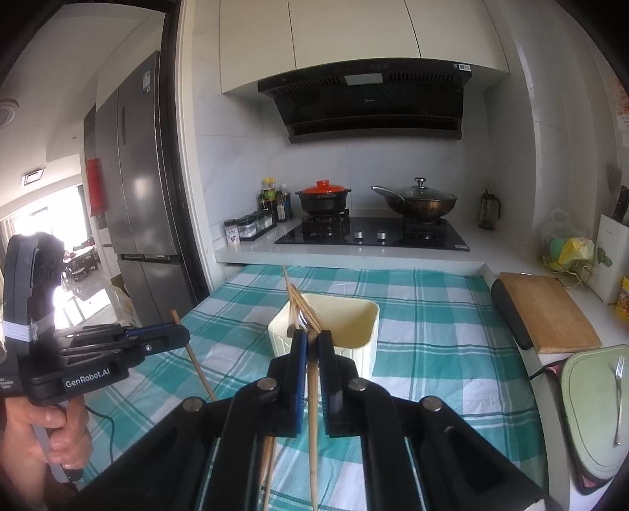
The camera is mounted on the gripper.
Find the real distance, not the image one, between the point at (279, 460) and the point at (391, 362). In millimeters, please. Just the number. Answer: 274
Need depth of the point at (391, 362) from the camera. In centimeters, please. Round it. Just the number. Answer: 43
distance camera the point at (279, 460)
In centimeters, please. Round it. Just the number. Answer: 27
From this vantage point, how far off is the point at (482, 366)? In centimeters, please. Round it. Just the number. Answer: 36
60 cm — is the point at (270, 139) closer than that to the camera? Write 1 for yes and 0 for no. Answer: 0
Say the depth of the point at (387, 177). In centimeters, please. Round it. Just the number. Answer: 115
